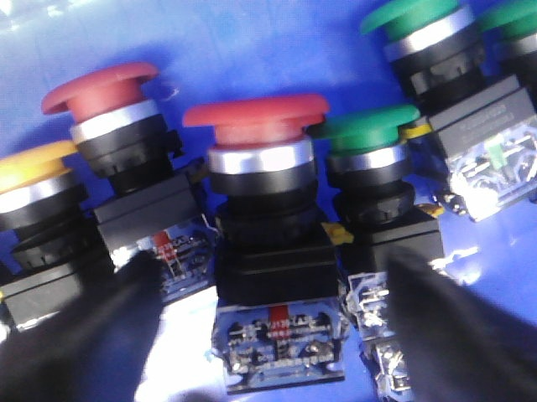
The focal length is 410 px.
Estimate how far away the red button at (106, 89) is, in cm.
12.5
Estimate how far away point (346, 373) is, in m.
0.172
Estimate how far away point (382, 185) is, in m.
0.136
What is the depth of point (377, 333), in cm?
14.5
